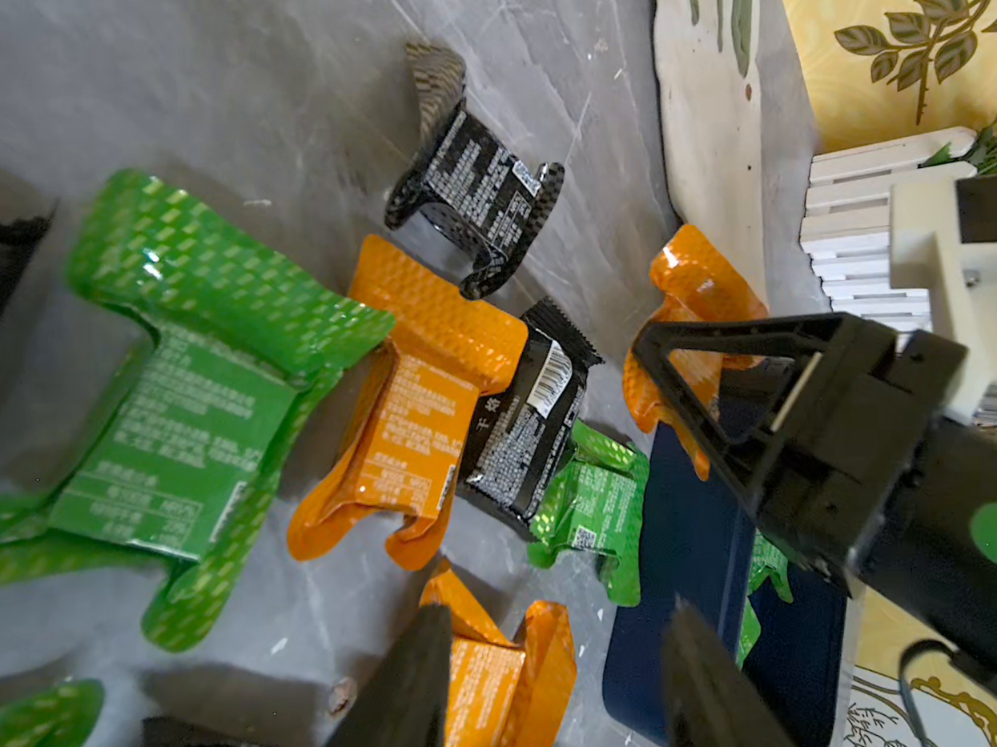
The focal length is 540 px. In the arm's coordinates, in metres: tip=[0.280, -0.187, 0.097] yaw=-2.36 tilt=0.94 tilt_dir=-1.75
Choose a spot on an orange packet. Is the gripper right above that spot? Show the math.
Orange packet: pixel (498, 680)
Going straight down, the gripper lands at: (339, 534)
Gap right in the picture ≈ 0.057 m
Gap up in the picture ≈ -0.062 m
Picture right, in the arm's axes = (cos(yaw), sin(yaw)) = (cos(-2.36), sin(-2.36)) = (-0.710, -0.704)
Picture up, in the arm's axes = (-sin(yaw), cos(yaw)) = (0.704, -0.710)
Move = gap right × picture right + gap up × picture up = 0.057 × (-0.710, -0.704) + (-0.062) × (0.704, -0.710) = (-0.084, 0.004) m
New position = tip + move = (0.280, -0.187) + (-0.084, 0.004) = (0.196, -0.183) m
Distance to move = √((-0.084)² + 0.004²) = 0.084 m
Lined up (within 0.02 m)? 0.084 ≥ 0.02, so no
